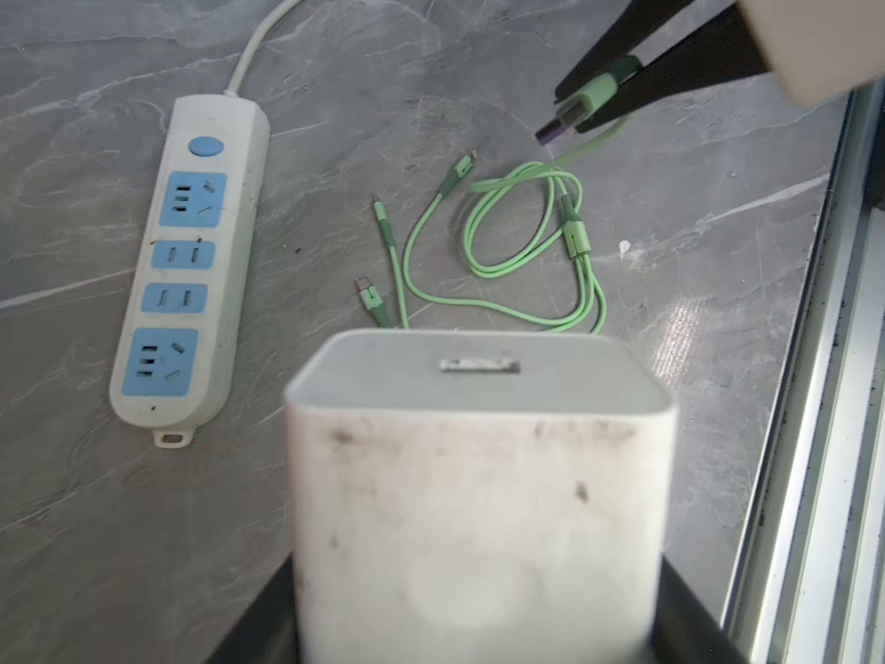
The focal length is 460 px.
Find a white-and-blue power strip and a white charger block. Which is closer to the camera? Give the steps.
White-and-blue power strip: at (190, 262), depth ~ 25.9 cm
White charger block: at (477, 486), depth ~ 5.9 cm
Comparison: 5.9 < 25.9
Closer to the camera: white charger block
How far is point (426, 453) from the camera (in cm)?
5.8
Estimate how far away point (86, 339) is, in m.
0.27
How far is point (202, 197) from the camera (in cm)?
27.1
